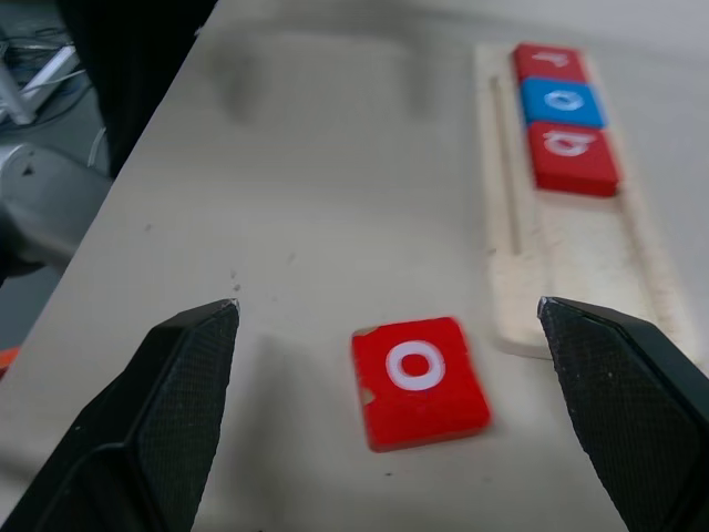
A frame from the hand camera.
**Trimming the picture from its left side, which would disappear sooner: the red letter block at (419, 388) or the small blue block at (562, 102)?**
the red letter block

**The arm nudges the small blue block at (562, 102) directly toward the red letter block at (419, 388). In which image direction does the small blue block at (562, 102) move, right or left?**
left

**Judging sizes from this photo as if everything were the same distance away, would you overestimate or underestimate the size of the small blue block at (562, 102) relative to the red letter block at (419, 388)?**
underestimate

